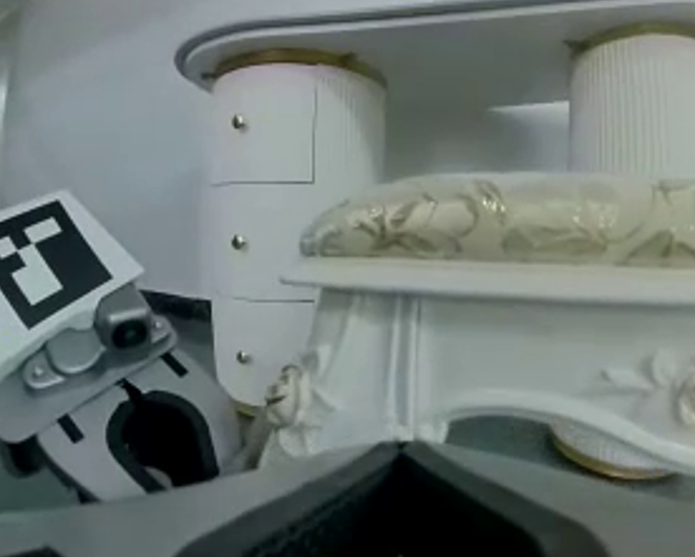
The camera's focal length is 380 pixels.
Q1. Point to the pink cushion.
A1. I can't see the pink cushion here.

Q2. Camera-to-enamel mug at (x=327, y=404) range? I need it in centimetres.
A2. I can't spot any enamel mug.

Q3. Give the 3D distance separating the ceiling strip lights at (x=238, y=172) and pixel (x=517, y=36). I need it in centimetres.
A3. I can't spot any ceiling strip lights.

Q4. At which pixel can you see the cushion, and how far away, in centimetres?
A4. (x=658, y=220), 9.5 cm

